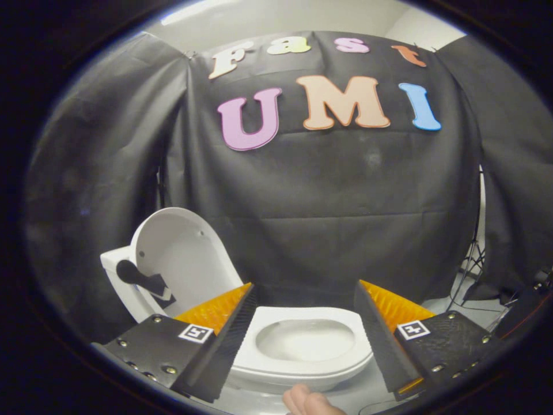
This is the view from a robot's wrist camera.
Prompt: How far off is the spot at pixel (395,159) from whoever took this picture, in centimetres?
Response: About 64.0 centimetres.

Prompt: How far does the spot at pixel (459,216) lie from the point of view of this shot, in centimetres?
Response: About 56.0 centimetres.

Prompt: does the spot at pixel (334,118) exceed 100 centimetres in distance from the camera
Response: No.

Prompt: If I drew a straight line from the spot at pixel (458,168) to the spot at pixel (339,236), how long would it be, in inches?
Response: About 26.7 inches.

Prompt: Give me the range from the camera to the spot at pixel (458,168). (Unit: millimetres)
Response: About 532 millimetres.

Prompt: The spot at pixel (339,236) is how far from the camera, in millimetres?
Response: About 728 millimetres.

